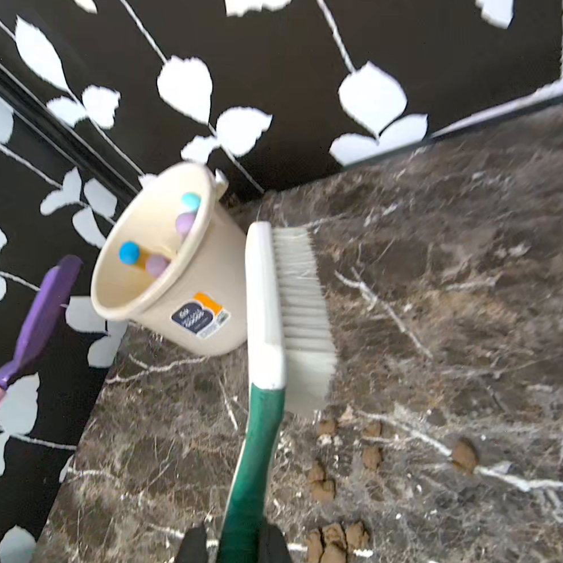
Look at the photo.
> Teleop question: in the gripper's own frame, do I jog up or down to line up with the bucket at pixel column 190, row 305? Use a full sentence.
To aim directly at the bucket at pixel column 190, row 305, the end effector must shift, in its own frame, down.
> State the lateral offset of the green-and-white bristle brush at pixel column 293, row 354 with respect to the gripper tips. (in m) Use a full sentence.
In the left-right direction, the green-and-white bristle brush at pixel column 293, row 354 is displaced from the claw by 0.019 metres right.
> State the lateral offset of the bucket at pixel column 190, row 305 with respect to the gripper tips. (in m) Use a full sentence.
In the left-right direction, the bucket at pixel column 190, row 305 is displaced from the claw by 0.049 metres left.
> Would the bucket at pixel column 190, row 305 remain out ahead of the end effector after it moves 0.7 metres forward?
no
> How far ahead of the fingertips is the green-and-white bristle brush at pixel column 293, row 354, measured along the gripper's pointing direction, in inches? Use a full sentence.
Looking down the gripper's axis, the fingertips are behind the green-and-white bristle brush at pixel column 293, row 354 by 1.5 inches.
